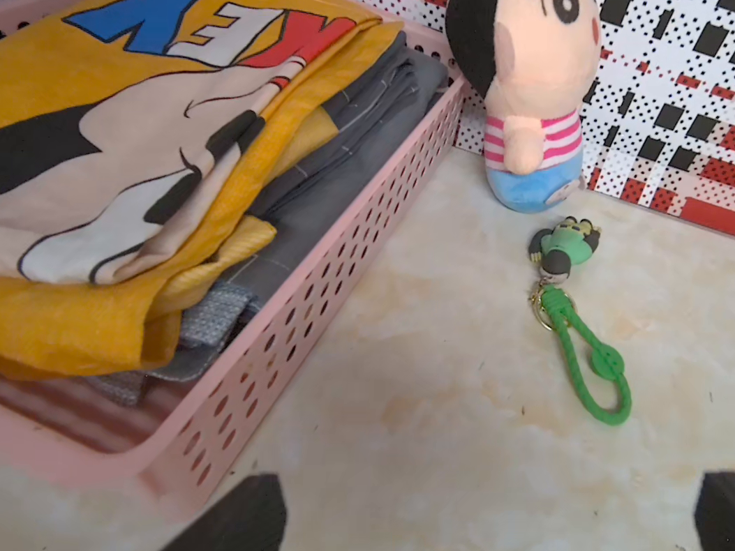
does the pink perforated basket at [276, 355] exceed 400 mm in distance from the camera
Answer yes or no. no
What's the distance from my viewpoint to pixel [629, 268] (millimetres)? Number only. 334
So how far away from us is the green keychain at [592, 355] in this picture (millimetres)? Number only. 278
